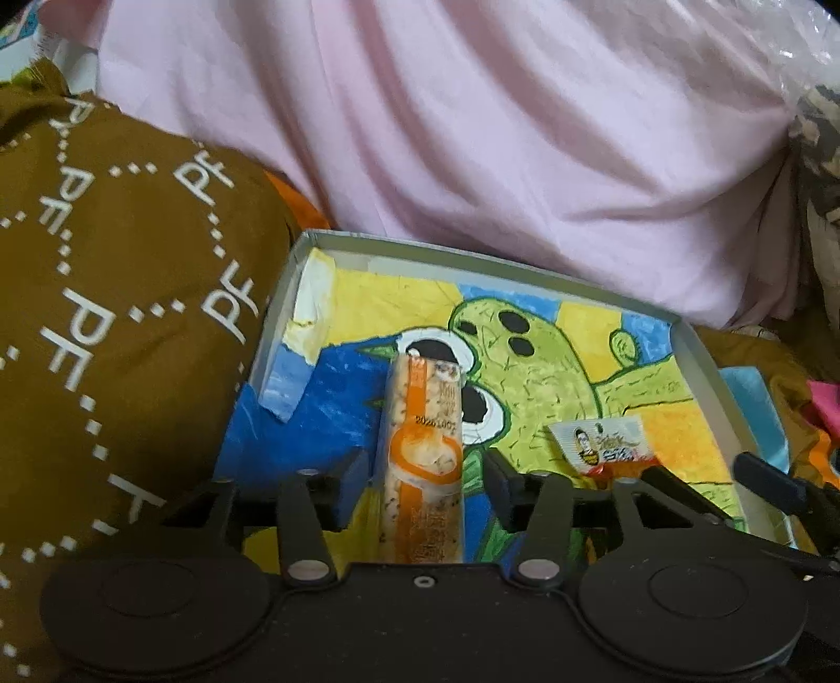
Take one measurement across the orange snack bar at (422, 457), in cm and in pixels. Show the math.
True size: about 3.5 cm
Edges: (385, 457), (463, 459)
Apparent size = sqrt((463 - 385)^2 + (459 - 457)^2) = 78 px
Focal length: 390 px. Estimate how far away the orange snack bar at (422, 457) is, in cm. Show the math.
Distance = focal length * true size / apparent size = 390 * 3.5 / 78 = 17.5 cm
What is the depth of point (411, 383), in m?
0.188
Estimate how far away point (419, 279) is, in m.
0.283
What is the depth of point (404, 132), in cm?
25.6
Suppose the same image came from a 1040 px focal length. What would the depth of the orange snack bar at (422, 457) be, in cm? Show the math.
Distance = focal length * true size / apparent size = 1040 * 3.5 / 78 = 46.7 cm
